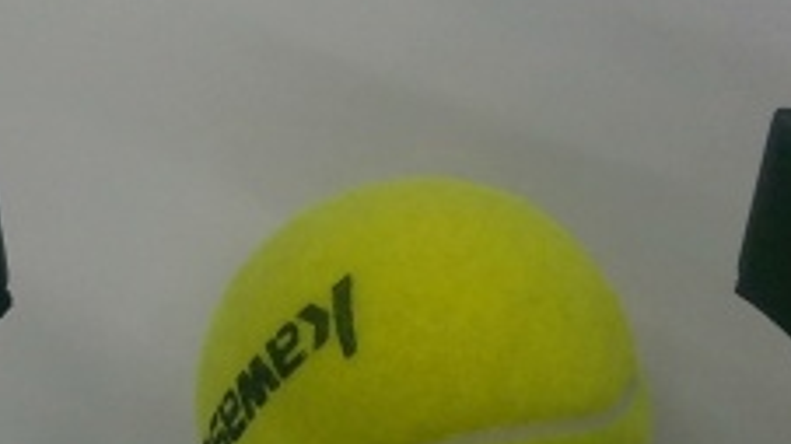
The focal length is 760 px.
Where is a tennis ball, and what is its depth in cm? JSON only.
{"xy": [425, 403], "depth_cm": 8.6}
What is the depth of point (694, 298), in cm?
14.6
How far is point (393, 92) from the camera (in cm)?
17.3
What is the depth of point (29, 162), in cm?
18.2
